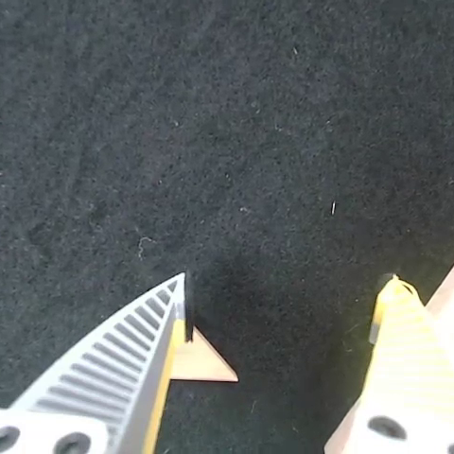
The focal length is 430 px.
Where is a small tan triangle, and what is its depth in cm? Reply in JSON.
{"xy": [202, 364], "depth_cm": 14.5}
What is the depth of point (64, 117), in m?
0.140
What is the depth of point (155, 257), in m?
0.145
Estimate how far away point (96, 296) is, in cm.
14.3
